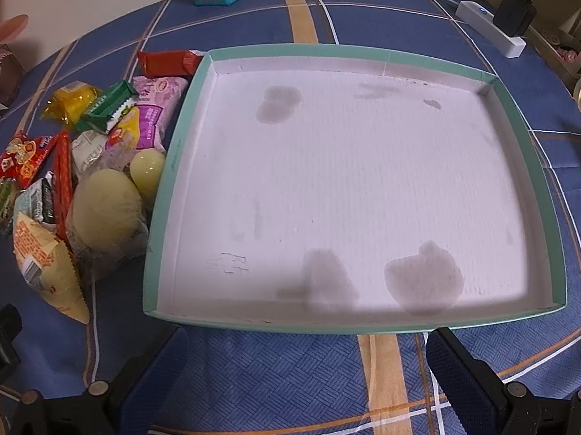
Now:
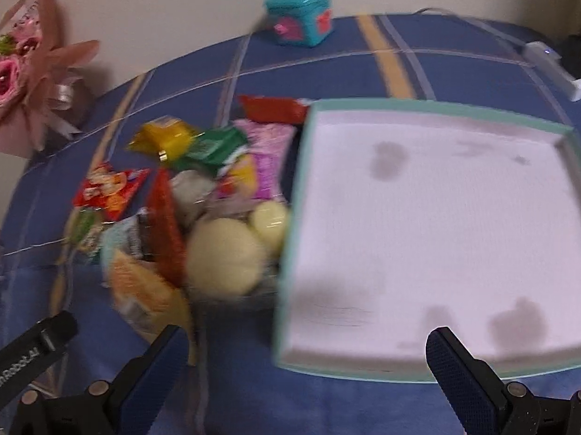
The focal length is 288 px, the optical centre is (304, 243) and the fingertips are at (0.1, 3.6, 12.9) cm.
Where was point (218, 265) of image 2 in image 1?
[92, 214]
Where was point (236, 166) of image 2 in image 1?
[123, 119]
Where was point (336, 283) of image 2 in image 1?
[212, 229]
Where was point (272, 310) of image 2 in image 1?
[144, 259]
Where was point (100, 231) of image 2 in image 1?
[13, 200]
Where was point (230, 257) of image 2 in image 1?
[102, 206]
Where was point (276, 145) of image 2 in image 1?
[164, 96]
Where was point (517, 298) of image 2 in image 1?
[423, 244]
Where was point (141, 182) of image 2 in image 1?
[51, 148]
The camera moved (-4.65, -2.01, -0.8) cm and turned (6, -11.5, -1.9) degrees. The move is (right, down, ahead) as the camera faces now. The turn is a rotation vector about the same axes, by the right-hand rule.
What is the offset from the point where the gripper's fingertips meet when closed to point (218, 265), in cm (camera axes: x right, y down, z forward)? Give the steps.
In image 1: (92, 214)
Lens distortion: too large to triangulate
Estimated depth ≈ 18.4 cm
Right of the camera ≈ -5.7 cm
Down from the camera ≈ 1.5 cm
Offset = (right, down, depth) − fingertips = (-5.7, 1.5, 18.4) − (0.1, 3.6, 12.9) = (-5.8, -2.1, 5.5) cm
Between the fingers? no
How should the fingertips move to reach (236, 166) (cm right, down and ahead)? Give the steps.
In image 1: (123, 119)
Lens distortion: too large to triangulate
Estimated depth ≈ 22.4 cm
Right of the camera ≈ -5.5 cm
Down from the camera ≈ -6.3 cm
Offset = (right, down, depth) − fingertips = (-5.5, -6.3, 22.4) − (0.1, 3.6, 12.9) = (-5.6, -9.9, 9.5) cm
Between the fingers? no
